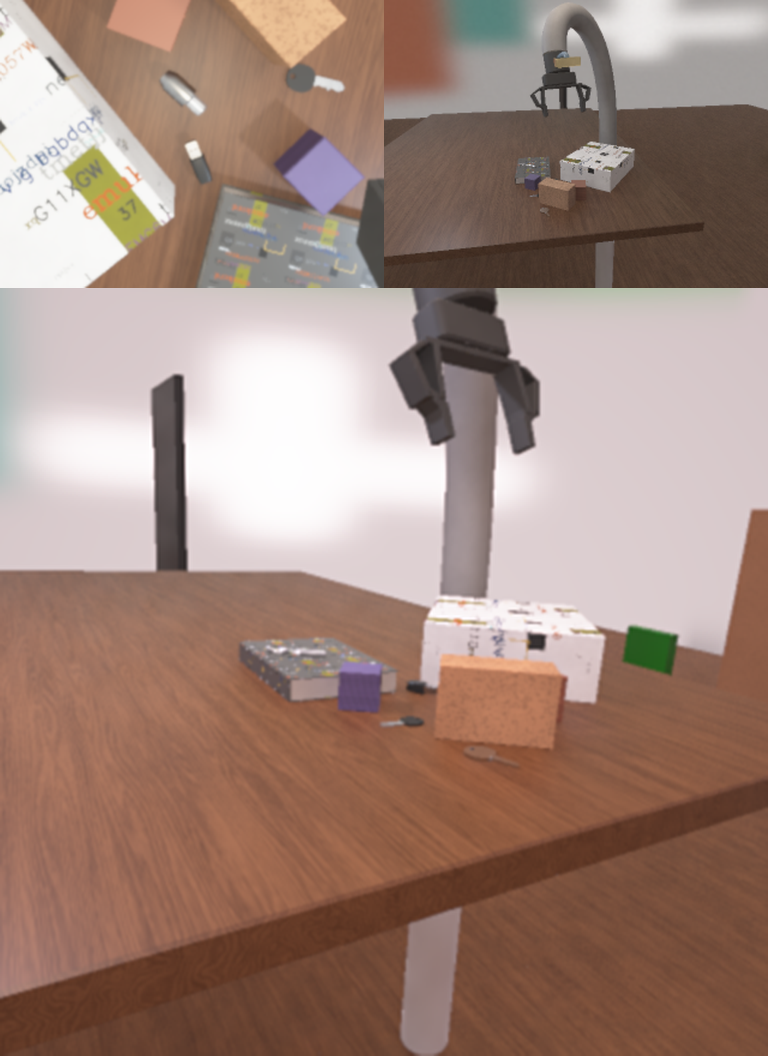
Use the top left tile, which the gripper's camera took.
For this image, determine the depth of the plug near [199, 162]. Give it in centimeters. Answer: Maybe 38.4cm.
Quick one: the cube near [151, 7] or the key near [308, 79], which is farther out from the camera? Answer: The key is farther.
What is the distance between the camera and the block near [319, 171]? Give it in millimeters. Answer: Roughly 361mm from the viewpoint.
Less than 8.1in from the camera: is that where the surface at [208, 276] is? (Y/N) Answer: N.
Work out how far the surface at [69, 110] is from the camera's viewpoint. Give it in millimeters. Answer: About 315mm.
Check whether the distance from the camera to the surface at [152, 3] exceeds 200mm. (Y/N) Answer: Y.
